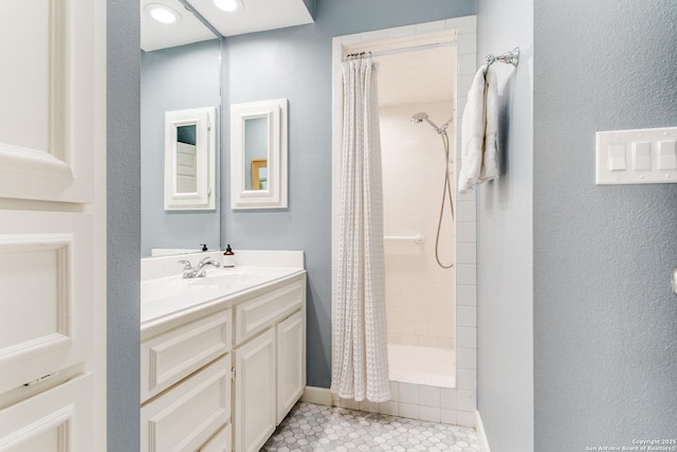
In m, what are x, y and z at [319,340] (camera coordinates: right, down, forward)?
(-0.11, 0.70, 2.10)

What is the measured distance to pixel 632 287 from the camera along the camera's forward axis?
0.84 metres

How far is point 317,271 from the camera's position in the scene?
2.11 meters

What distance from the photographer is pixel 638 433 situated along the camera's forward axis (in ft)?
2.77

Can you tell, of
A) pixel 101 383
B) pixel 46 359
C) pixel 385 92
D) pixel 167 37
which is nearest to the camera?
pixel 46 359

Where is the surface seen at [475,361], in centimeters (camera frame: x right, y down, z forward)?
(75, 74, 187)

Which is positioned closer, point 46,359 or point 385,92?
point 46,359

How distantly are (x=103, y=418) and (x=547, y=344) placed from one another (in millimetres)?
1057

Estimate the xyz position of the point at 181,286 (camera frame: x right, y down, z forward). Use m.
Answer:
(-0.76, 0.29, 1.66)

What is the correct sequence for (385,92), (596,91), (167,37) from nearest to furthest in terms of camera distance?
(596,91), (167,37), (385,92)

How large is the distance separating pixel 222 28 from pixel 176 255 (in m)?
1.45

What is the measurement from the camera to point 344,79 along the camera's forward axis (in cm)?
202

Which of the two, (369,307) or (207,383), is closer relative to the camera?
(207,383)

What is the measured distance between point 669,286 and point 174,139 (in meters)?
2.04

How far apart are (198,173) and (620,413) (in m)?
2.10

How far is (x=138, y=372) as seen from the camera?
84 cm

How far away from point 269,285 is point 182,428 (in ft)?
2.20

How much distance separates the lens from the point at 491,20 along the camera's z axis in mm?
1465

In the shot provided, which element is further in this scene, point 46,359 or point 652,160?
point 652,160

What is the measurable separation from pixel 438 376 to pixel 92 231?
6.80 ft

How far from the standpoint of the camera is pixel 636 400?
84cm

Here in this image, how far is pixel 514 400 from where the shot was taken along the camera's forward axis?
1073 millimetres

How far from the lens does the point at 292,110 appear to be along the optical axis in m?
2.15
